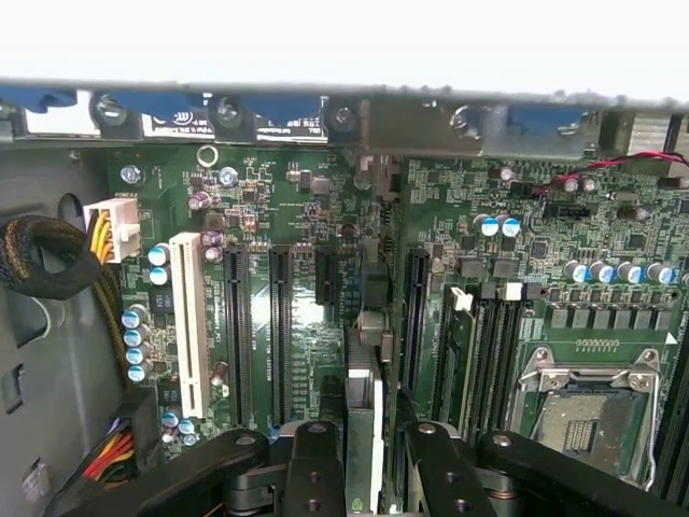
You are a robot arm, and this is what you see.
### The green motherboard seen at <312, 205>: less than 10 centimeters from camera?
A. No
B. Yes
A.

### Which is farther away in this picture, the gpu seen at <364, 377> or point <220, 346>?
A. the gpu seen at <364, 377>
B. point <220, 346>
B.

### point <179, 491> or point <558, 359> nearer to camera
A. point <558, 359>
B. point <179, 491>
B.

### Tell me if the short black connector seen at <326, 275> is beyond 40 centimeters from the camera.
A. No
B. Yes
A.

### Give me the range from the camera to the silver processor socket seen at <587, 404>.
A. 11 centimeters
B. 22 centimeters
B.

